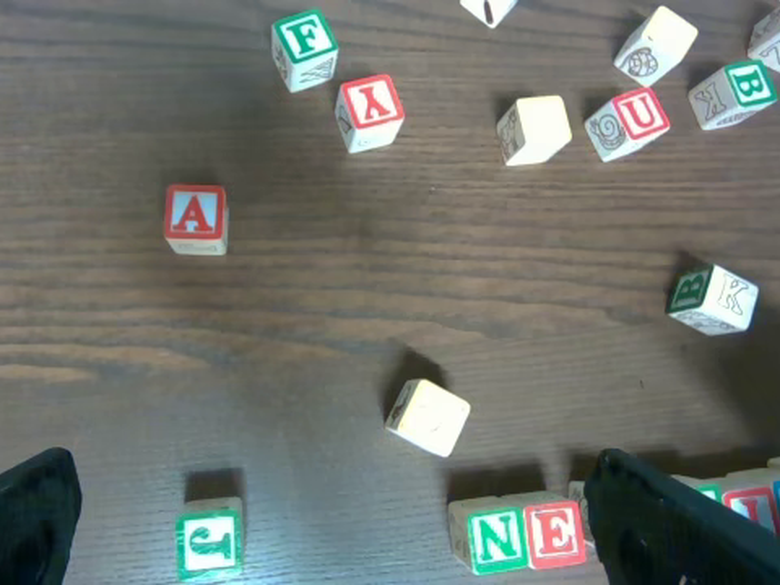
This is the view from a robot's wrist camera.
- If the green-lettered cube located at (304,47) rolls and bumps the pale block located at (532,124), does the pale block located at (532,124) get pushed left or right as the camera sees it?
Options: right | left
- right
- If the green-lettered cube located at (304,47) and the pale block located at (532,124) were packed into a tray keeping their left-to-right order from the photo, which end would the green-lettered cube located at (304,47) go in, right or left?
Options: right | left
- left
